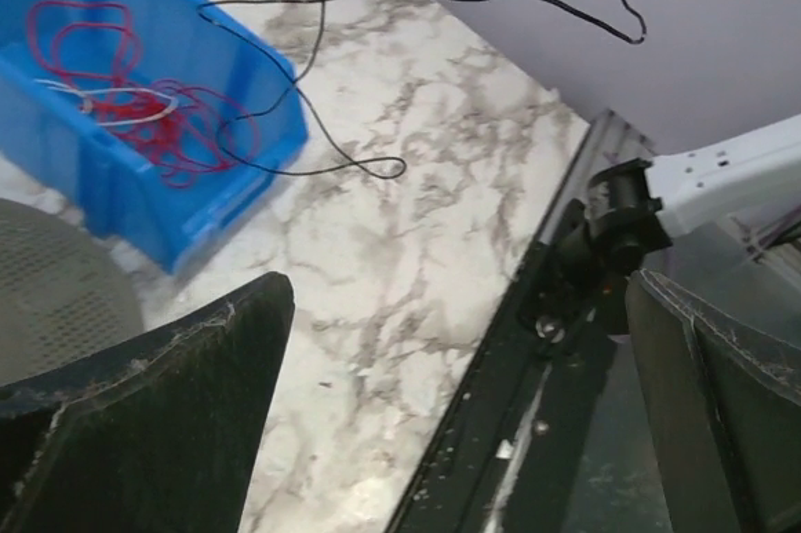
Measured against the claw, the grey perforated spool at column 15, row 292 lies left.
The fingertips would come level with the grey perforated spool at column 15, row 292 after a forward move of 9 centimeters.
